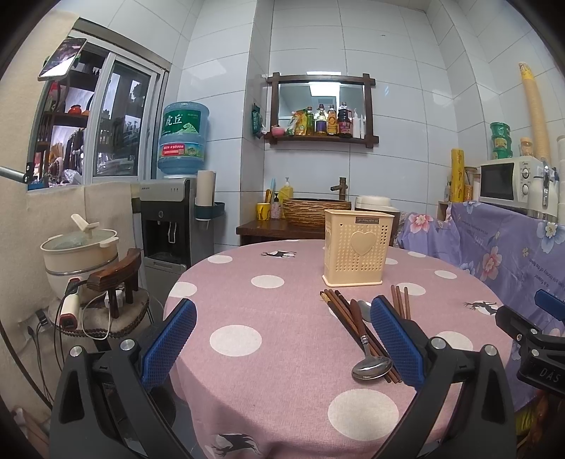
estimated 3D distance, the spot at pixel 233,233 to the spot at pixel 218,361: 99.6 centimeters
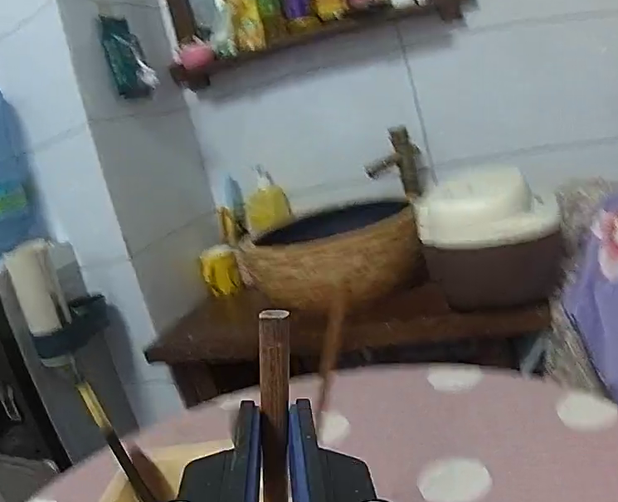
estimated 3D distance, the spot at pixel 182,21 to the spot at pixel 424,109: 66.5 centimeters
